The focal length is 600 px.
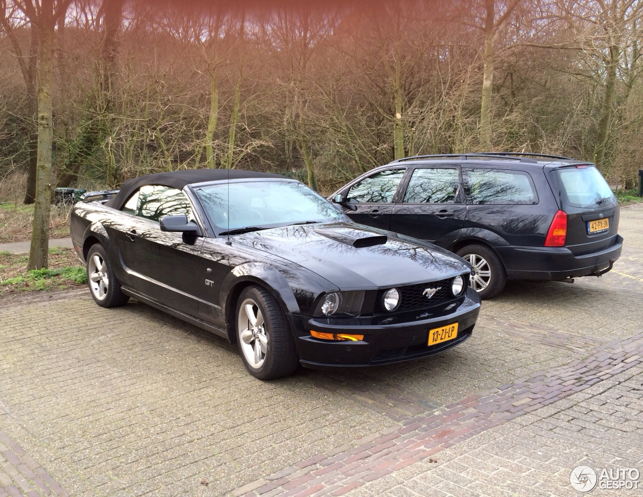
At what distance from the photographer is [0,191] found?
1853 cm

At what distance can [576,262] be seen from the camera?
6602 millimetres

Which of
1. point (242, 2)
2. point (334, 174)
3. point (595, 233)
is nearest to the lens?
point (242, 2)

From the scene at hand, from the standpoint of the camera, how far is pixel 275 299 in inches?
174

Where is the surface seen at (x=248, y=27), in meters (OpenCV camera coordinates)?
(-0.17, -0.53, 1.42)

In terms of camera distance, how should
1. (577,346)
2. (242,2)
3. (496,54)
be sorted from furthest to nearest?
(496,54) > (577,346) > (242,2)

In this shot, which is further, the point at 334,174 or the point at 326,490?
the point at 334,174

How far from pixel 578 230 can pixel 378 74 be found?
10.9 metres

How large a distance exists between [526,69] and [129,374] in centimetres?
1967

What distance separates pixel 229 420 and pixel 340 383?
1.00 m

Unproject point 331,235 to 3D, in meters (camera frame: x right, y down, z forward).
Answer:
(0.09, -0.11, 5.13)

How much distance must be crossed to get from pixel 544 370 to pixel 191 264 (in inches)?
121

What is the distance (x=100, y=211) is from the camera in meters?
6.81

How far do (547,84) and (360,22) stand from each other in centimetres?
2270

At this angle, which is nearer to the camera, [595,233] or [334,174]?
[595,233]

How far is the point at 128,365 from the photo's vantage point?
491 centimetres

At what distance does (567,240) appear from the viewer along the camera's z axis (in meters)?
6.58

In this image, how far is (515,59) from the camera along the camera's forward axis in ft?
57.8

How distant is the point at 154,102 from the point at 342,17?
1343cm

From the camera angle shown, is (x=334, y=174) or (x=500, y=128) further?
(x=334, y=174)

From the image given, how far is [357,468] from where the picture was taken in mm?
3305

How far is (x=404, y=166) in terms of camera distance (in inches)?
323

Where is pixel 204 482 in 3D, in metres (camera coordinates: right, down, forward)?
(-0.62, 1.24, 3.16)
